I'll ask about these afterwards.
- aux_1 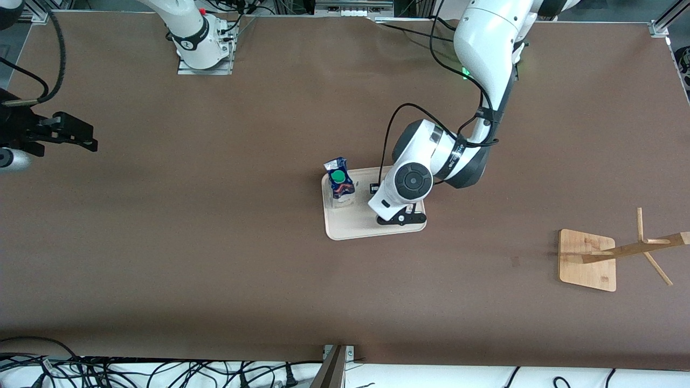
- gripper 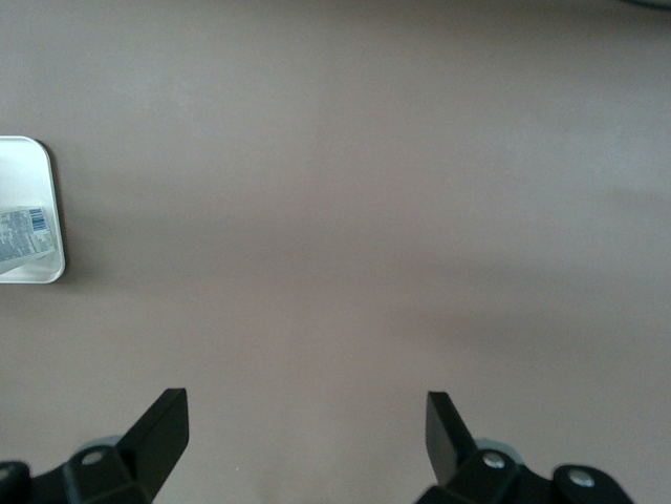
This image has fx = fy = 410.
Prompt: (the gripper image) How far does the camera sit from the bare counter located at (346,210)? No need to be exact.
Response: 24in

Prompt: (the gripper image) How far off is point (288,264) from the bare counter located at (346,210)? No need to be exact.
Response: 5in

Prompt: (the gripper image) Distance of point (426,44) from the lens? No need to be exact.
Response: 22in

